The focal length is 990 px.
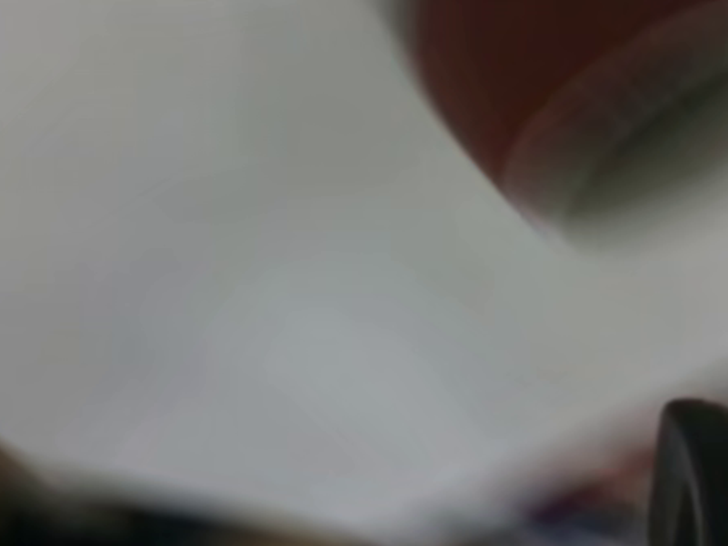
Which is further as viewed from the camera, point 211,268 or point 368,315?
point 368,315

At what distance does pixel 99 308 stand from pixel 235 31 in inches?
4.67

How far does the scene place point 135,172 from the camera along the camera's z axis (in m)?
0.293

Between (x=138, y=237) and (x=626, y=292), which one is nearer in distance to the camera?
(x=138, y=237)

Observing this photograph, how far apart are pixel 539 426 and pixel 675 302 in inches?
4.59

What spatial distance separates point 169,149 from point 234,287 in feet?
0.256

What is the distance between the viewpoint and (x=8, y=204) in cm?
28.5

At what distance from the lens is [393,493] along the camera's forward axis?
569 mm

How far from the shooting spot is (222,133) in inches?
11.56

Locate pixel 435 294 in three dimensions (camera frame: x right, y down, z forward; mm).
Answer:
(30, 9, 413)

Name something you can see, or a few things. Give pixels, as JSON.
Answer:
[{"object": "blurred cup", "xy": [587, 7]}]

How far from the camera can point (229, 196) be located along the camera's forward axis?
317 millimetres

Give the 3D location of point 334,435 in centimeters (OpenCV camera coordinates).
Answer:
(-1.4, 7.8, 48.2)

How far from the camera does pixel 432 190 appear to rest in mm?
354

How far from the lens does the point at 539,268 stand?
426 mm

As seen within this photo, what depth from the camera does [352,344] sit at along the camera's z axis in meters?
0.420

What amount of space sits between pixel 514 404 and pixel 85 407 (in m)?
0.239

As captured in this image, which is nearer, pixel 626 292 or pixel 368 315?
pixel 368 315
